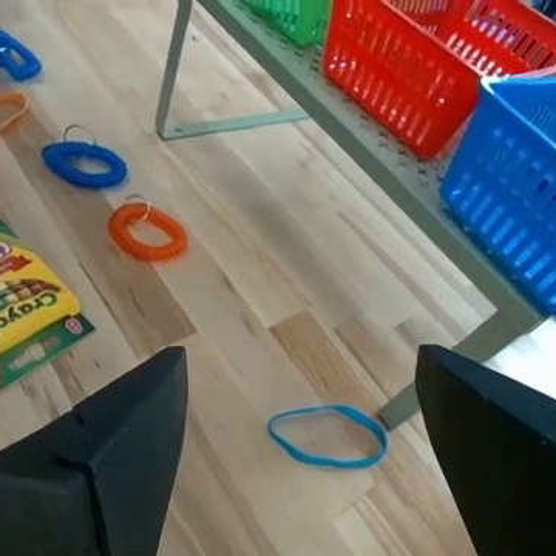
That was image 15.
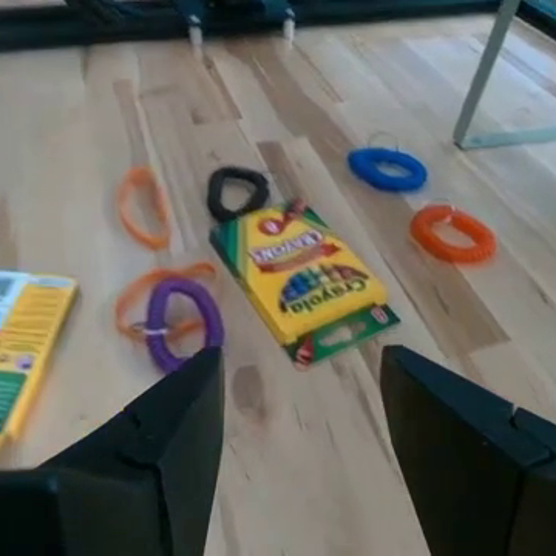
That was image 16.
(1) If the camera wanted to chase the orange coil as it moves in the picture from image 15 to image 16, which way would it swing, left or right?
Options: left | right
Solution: right
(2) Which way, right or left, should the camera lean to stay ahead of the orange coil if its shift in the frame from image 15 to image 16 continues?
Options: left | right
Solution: right
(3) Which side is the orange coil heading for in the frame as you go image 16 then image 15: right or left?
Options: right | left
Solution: left
